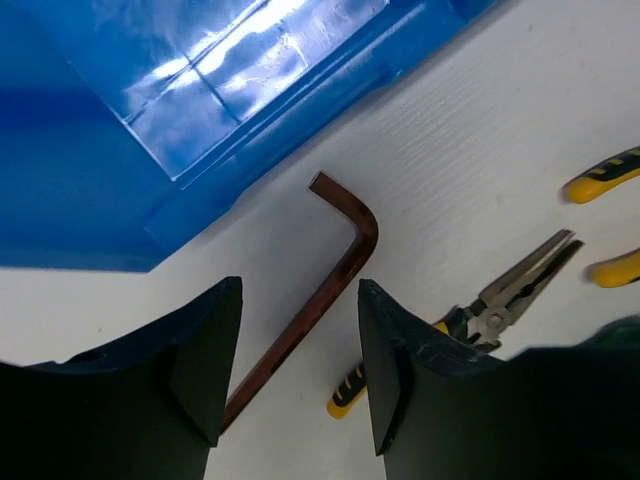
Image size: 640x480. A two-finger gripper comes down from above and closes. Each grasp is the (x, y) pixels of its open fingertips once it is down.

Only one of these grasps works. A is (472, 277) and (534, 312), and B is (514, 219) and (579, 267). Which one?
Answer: A

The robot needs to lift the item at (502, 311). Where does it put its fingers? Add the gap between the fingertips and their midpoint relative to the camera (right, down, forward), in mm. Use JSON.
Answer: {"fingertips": [[478, 270], [532, 318]], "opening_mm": 47, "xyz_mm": [107, 29, 216]}

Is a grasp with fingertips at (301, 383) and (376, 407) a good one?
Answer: Yes

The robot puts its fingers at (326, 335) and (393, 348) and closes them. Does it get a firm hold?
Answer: No

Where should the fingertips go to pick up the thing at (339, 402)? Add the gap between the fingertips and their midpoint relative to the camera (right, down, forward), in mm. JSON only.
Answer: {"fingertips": [[320, 377], [368, 397]], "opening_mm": 33, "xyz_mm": [19, 86, 233]}

